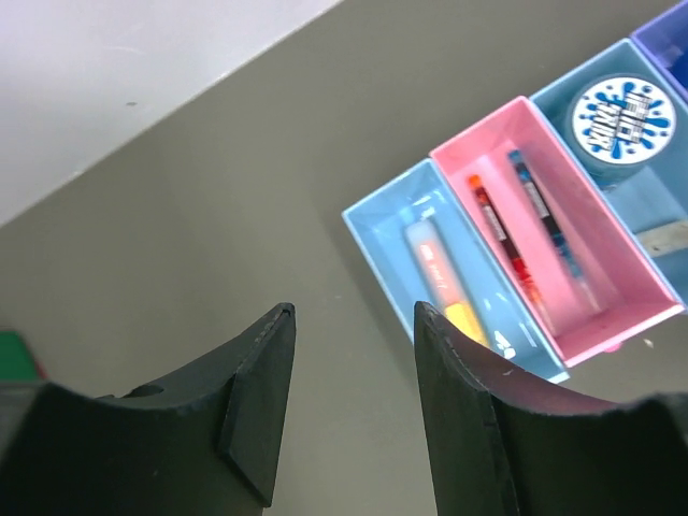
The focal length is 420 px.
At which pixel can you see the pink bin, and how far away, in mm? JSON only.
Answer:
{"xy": [634, 301], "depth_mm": 296}

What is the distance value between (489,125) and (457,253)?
10.4 cm

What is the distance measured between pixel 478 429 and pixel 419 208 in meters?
0.30

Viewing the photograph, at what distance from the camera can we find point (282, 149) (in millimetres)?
404

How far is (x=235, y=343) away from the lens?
0.10m

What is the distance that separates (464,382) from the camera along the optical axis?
80 millimetres

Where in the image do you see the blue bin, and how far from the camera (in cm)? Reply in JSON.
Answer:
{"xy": [548, 91], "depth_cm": 28.2}

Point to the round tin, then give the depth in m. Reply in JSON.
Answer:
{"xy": [621, 113], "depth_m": 0.265}

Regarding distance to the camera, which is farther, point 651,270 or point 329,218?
point 329,218

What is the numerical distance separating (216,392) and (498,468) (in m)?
0.05

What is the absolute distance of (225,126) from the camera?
0.42 metres

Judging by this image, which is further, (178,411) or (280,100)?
(280,100)

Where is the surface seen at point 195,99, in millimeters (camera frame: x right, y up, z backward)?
(-161, 167, -436)

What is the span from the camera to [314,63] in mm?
407

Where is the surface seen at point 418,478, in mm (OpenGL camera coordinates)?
(56, -178, -337)

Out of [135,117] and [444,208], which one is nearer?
[444,208]

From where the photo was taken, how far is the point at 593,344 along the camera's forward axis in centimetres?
25.9

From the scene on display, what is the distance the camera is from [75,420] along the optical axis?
40 millimetres

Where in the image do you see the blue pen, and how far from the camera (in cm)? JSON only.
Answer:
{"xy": [549, 226], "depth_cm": 32.7}

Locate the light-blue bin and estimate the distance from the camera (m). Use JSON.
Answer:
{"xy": [380, 231], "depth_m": 0.367}

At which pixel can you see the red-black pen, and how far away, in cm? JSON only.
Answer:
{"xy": [498, 229], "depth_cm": 33.7}

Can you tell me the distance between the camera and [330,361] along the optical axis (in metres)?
0.37

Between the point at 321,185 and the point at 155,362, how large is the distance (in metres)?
0.24
